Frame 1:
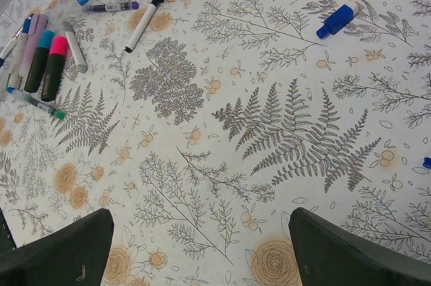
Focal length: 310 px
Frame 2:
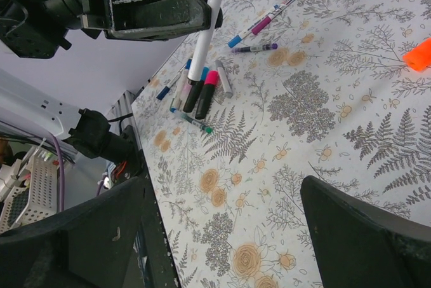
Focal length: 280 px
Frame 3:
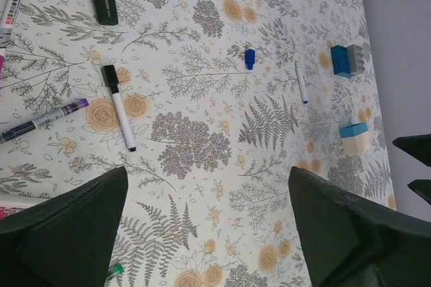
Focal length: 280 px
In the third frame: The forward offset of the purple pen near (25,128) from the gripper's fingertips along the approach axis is 101 mm.
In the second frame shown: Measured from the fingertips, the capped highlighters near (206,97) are 405 mm away.
